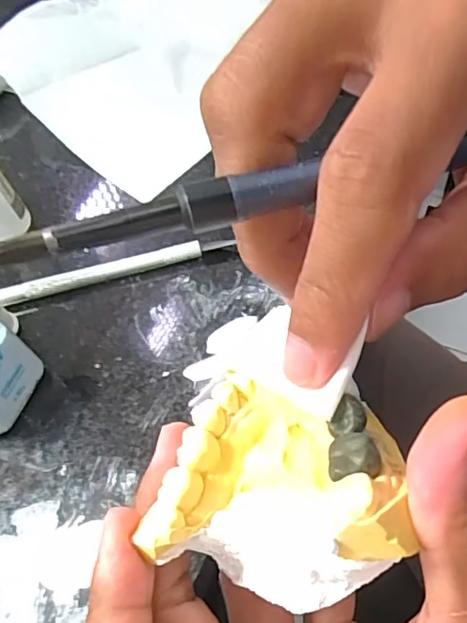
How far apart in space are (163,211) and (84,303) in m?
0.181

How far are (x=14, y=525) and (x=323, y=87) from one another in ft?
0.654

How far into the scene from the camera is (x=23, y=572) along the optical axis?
0.670ft

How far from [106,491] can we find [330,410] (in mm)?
141

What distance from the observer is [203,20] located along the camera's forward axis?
0.415m

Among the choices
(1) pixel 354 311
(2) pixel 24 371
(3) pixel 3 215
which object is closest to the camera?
(1) pixel 354 311

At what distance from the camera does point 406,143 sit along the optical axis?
9.5 centimetres

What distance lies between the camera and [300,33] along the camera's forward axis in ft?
0.361

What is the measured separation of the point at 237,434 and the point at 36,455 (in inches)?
5.23

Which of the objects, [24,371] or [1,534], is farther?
[24,371]

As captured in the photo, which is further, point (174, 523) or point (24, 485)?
point (24, 485)

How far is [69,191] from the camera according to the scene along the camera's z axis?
326 mm

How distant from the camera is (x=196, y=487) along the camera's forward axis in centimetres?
12.8

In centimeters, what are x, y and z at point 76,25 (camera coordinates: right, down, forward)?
(-9.1, -16.5, 38.4)

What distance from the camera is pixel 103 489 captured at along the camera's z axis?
219 millimetres

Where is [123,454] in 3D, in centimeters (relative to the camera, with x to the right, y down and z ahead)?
(-4.6, 6.4, 22.8)

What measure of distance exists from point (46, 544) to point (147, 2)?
0.366 m

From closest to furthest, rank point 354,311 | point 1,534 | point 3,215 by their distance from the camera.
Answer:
point 354,311 < point 1,534 < point 3,215

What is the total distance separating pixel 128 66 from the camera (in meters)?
0.368

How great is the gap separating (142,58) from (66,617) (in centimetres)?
32.1

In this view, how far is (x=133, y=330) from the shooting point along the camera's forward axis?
264 millimetres

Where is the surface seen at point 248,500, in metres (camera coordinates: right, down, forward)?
(0.004, 0.049, 0.128)
